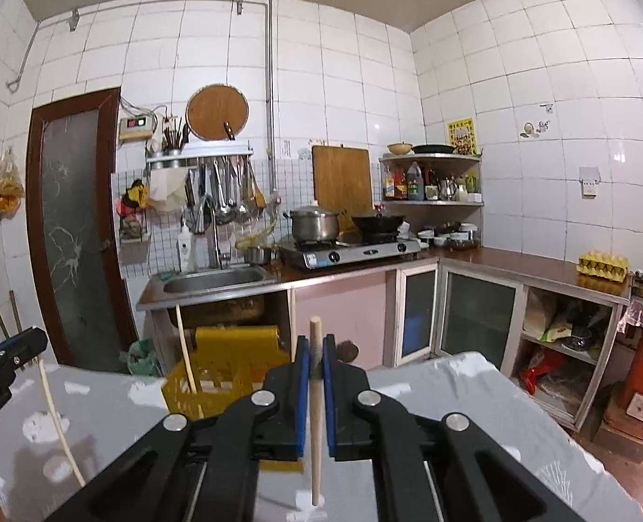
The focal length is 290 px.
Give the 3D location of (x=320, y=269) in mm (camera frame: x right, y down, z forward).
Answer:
(-3, 39, 1292)

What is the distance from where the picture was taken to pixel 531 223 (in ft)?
4.773

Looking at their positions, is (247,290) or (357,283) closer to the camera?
(247,290)

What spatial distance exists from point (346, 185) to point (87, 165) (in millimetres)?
1625

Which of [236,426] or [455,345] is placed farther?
[455,345]

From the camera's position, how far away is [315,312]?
129.3 centimetres

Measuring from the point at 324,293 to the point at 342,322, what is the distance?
198mm

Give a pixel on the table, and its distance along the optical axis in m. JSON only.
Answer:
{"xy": [451, 404], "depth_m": 0.370}

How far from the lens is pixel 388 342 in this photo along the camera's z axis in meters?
1.522

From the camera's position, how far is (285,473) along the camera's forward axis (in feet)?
0.903

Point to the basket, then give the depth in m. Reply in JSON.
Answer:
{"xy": [219, 363], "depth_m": 0.327}

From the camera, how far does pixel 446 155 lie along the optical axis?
168.1 cm

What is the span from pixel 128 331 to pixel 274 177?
1260mm

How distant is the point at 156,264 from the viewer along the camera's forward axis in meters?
1.395

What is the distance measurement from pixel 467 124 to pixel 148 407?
2.323m

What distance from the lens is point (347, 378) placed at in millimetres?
91

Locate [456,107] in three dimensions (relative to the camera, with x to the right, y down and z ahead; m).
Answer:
(1.039, -1.181, 1.793)

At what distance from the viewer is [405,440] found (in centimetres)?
5.8

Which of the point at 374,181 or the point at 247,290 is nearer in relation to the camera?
the point at 247,290
